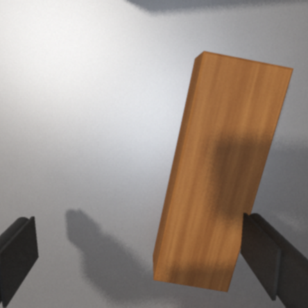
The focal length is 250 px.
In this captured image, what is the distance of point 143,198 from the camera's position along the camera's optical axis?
16.8cm

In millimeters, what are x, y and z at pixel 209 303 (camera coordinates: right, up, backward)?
(41, -110, -187)

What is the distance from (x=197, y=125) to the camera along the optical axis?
132 millimetres

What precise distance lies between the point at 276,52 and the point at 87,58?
0.363ft

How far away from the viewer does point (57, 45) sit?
147 mm

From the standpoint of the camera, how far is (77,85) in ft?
0.498

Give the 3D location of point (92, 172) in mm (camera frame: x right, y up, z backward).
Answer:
(-40, -12, -164)

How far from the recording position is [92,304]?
0.185 metres

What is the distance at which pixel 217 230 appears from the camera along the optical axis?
0.476 ft

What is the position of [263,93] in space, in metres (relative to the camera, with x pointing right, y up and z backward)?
(0.055, 0.031, -0.129)

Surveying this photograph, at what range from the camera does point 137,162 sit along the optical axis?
0.535 feet

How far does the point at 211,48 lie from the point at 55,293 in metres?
0.197

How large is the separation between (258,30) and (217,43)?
0.025m

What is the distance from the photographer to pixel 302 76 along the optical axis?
15.5 cm

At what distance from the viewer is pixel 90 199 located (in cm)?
16.8
